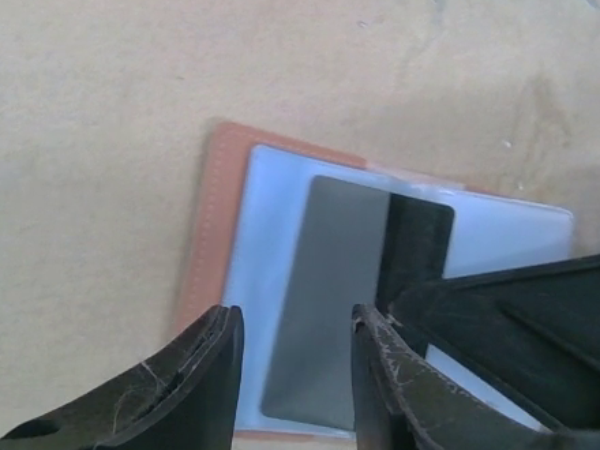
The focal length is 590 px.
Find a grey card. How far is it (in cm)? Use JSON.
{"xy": [334, 276], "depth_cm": 21.5}
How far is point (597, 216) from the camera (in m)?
0.268
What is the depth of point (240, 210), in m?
0.200
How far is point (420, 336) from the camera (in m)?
0.201
